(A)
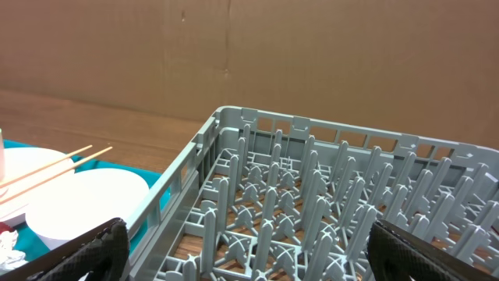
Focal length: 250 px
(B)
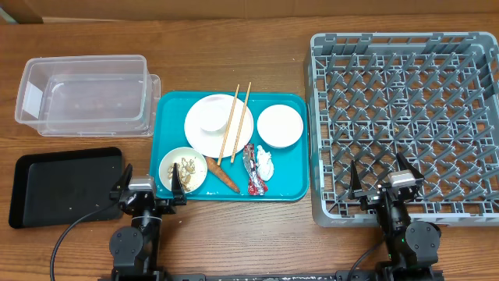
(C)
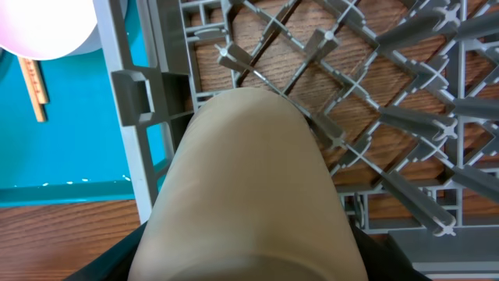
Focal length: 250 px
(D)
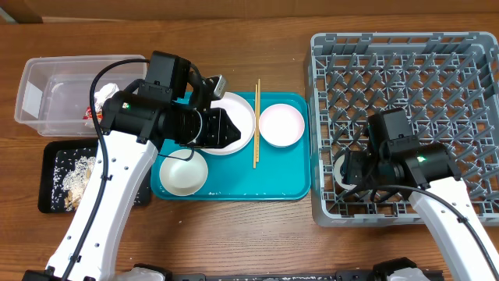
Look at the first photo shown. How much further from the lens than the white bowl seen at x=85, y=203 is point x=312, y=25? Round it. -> ~23 cm
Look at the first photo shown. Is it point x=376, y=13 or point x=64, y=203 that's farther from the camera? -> point x=376, y=13
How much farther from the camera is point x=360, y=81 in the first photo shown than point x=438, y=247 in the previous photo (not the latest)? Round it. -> 37 cm
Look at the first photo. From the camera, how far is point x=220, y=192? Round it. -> ~29 cm
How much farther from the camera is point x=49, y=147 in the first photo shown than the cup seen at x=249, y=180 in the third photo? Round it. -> 39 cm
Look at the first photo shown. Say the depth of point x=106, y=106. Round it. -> ~67 cm
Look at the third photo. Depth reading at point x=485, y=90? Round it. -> ~19 cm
